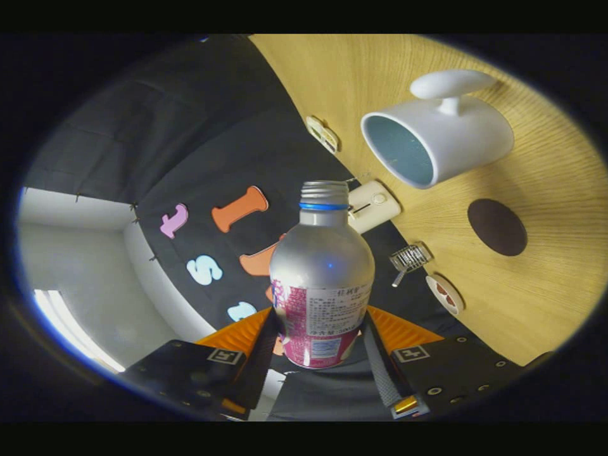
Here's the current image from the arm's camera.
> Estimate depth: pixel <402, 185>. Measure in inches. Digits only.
14.4
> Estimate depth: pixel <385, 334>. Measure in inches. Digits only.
3.7
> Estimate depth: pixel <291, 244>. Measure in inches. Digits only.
4.2
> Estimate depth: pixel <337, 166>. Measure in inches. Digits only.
29.3
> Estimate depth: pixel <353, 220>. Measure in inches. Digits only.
17.8
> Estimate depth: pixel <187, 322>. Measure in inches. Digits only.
50.5
